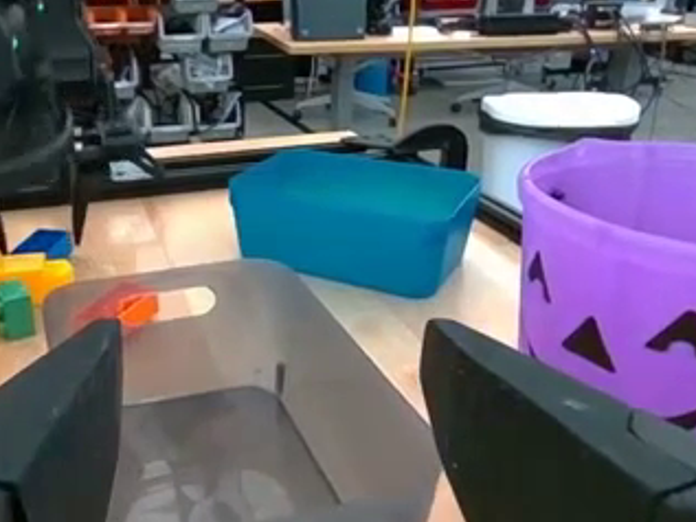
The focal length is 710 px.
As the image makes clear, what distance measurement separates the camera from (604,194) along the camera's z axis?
17.94 inches

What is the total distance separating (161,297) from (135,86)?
6.620 ft

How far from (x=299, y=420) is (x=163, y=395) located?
8.1cm

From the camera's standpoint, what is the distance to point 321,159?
2.165 feet

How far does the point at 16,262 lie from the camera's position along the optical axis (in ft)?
1.604

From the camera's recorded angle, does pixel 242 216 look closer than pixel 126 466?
No

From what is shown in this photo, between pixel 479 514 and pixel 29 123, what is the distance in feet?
1.384

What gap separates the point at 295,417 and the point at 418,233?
18.4cm

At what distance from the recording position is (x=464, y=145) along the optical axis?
0.859 metres

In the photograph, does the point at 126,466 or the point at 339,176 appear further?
the point at 339,176

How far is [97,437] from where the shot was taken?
84 millimetres

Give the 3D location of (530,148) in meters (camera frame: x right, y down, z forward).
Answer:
(0.517, -0.333, 2.187)

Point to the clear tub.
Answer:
[229,402]

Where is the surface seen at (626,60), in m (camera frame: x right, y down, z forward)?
(1.018, -0.755, 2.840)

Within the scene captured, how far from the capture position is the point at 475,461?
3.73 inches

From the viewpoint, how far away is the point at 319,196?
66.3 cm

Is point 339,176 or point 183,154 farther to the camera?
point 183,154

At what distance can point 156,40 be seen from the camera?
2.166 m
